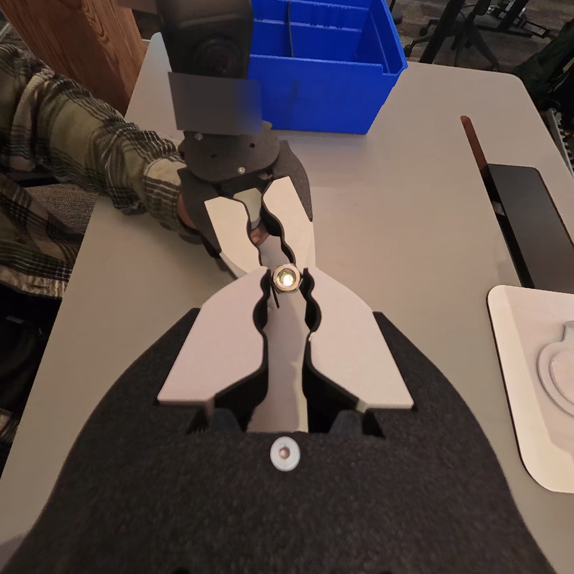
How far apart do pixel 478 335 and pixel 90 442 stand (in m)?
0.38

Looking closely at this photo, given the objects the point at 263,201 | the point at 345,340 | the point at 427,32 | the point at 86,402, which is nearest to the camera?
the point at 345,340

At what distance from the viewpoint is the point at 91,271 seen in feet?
0.93

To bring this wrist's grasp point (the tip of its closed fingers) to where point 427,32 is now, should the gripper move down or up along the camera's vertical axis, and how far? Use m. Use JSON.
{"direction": "up", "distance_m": 2.050}

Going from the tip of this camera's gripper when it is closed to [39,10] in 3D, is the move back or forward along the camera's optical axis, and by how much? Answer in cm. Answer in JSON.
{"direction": "forward", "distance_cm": 29.9}

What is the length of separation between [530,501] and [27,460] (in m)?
0.48

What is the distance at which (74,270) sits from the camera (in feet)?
0.93

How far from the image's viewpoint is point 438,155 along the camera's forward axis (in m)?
0.41

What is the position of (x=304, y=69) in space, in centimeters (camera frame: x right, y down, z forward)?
(2.2, -27.7, 30.6)

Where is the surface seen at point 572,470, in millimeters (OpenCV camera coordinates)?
(302, 193, 254)

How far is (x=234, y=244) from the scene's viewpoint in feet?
0.56

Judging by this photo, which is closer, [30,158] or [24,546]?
[24,546]

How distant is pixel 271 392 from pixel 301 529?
23.0cm

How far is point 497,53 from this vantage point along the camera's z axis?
1.98m

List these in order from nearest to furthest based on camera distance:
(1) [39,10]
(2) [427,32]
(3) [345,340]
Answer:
1. (3) [345,340]
2. (1) [39,10]
3. (2) [427,32]

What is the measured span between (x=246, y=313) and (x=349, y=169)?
366 mm

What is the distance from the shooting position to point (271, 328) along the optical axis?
0.28m

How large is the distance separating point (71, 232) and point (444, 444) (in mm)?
517

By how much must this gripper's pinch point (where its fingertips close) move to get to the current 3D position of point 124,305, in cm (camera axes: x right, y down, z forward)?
(-18.5, 3.1, 13.0)

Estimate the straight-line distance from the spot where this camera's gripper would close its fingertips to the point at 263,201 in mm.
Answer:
68

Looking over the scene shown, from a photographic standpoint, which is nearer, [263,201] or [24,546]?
[24,546]

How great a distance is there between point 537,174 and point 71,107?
2.255 ft

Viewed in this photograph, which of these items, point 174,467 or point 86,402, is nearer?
point 174,467

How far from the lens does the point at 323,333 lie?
0.08 m

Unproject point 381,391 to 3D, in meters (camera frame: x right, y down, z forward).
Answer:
(0.026, 0.029, 0.066)

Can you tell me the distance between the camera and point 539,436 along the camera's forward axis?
0.863 feet

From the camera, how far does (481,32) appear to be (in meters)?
2.06
